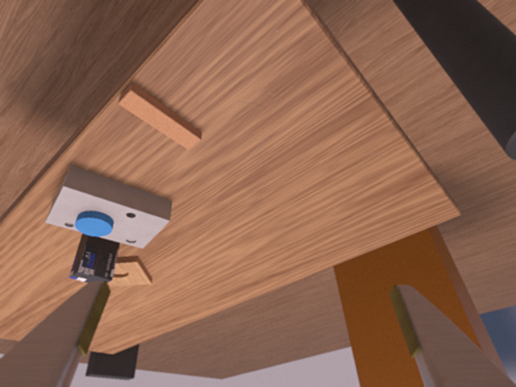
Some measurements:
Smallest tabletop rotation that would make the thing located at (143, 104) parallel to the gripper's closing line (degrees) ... 48
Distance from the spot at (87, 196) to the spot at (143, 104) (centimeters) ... 14.7
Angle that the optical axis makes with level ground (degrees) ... 38
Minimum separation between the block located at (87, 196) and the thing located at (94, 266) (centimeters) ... 3.4
